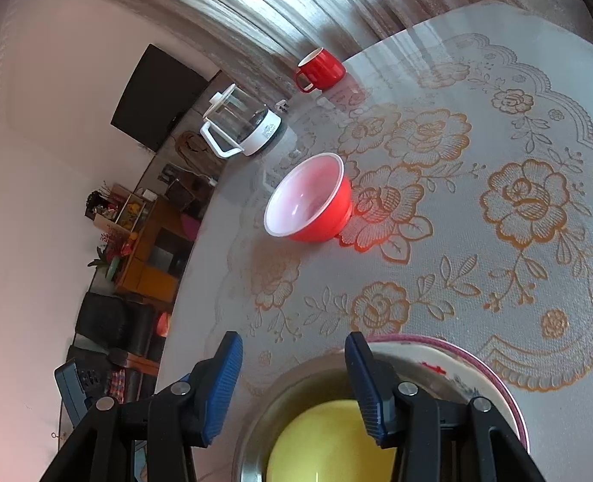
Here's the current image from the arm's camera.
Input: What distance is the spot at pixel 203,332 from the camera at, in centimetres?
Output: 39.6cm
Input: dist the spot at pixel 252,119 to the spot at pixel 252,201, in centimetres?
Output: 23.3cm
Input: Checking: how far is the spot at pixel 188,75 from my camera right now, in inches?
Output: 63.0in
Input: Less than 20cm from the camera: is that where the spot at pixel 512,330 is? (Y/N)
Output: Y
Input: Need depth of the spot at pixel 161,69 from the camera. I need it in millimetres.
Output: 1524mm
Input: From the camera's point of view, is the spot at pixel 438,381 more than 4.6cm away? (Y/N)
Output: Y
